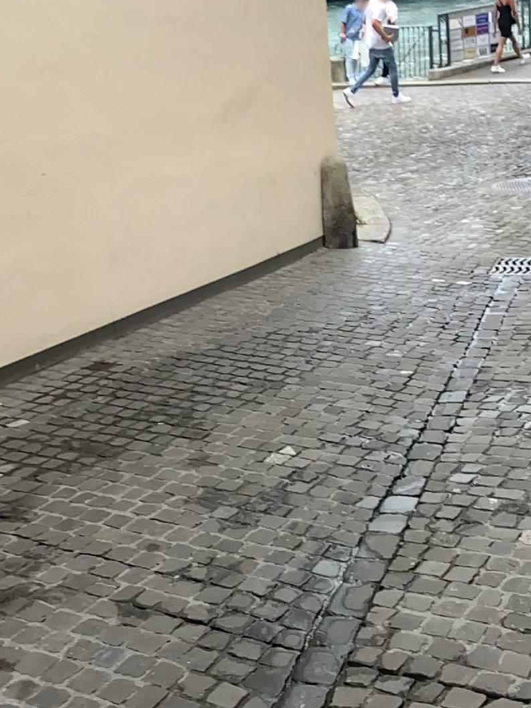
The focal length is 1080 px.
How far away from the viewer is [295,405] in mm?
4959

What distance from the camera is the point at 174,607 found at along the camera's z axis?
3287mm

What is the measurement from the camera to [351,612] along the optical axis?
10.5 ft

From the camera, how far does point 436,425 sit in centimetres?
458

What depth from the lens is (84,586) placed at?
11.3 ft

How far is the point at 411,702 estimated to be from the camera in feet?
8.91

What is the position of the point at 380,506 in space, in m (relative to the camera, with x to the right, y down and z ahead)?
(0.42, 0.55, 3.89)

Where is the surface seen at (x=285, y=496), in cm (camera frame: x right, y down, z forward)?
(8, 54, 404)

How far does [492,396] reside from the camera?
4.86 metres

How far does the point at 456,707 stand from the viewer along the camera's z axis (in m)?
2.67

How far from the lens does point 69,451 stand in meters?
4.60
